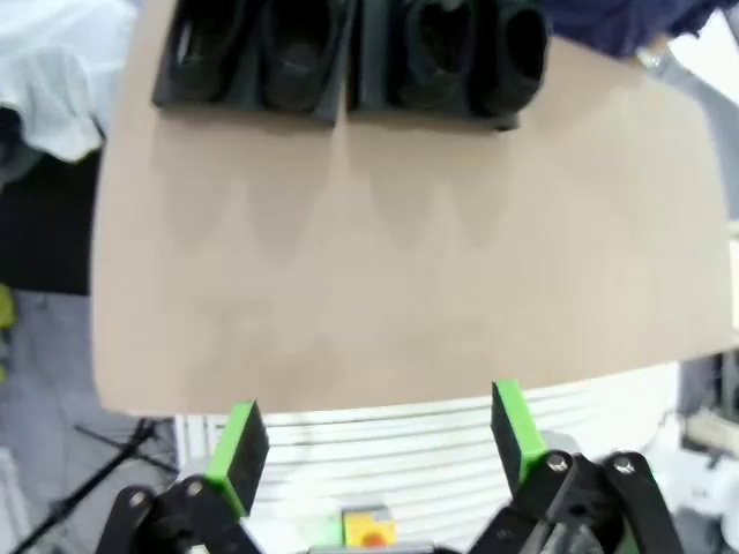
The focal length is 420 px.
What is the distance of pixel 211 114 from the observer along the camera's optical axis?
1.512 ft

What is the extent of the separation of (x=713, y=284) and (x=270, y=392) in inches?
34.76

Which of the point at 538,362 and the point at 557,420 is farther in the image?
the point at 557,420

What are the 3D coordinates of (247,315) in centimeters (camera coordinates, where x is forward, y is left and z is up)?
(45.5, 13.9, -3.4)

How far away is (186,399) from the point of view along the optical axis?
0.43 metres

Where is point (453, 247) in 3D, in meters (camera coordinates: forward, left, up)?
(0.525, -0.103, 0.048)

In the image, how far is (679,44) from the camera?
2.408 ft

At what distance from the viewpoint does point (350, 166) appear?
0.50 meters

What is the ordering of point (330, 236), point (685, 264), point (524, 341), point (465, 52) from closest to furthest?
point (465, 52), point (330, 236), point (524, 341), point (685, 264)

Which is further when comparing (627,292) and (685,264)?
(685,264)

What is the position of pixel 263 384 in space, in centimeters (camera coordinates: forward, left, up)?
(45.2, 12.2, -11.2)

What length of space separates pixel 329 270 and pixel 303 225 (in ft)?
0.20

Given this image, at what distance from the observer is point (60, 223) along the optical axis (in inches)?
32.07

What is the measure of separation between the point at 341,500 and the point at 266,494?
117 millimetres

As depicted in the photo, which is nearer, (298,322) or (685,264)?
(298,322)

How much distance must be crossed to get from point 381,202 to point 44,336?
1329 mm

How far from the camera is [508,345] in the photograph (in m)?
0.53

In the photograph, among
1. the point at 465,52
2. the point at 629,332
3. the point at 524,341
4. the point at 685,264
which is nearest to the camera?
the point at 465,52

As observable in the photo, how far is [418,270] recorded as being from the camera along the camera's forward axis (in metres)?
0.51

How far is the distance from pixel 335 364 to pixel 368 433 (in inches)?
7.90

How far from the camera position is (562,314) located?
0.56 meters

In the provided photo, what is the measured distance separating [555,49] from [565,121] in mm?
155

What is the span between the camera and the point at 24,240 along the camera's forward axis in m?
0.79
